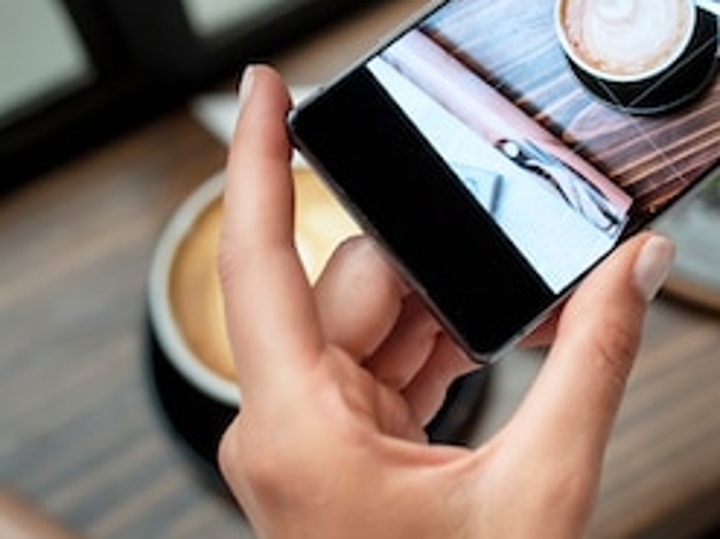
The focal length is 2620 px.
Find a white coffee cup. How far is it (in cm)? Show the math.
Pixel: (199, 281)
Edges: (158, 356), (310, 173)
Size in the image = sqrt((310 - 158)^2 + (356 - 173)^2) = 238 px
Physical size ≈ 8.2 cm
Depth = focal length * physical size / size in the image = 2620 * 8.2 / 238 = 90.3 cm
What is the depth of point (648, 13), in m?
0.811
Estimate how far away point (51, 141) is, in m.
0.983
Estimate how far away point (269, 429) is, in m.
0.720
